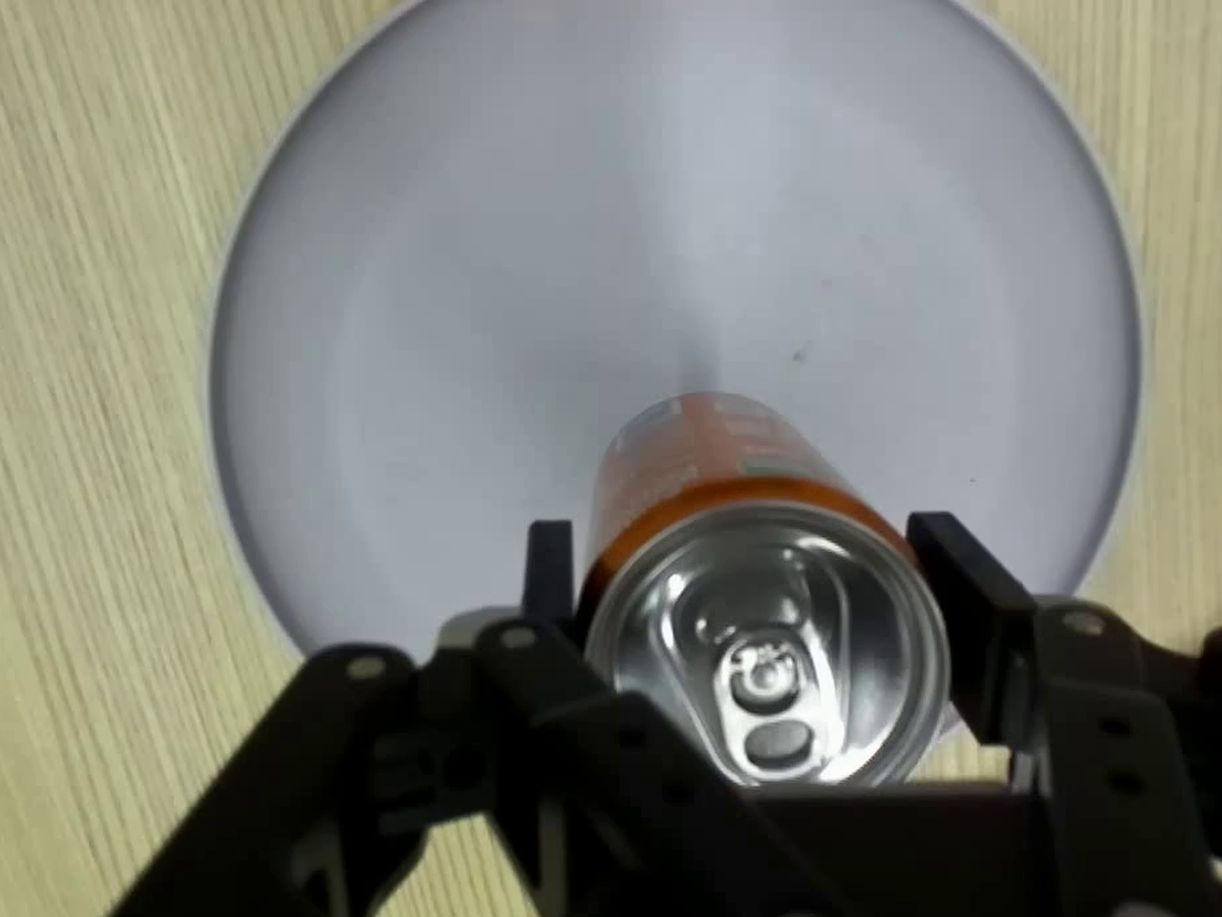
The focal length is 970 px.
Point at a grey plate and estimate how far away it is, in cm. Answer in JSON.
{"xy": [612, 203], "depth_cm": 27.0}
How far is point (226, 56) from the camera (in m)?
0.266
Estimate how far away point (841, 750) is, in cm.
14.7
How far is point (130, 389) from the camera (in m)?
0.294
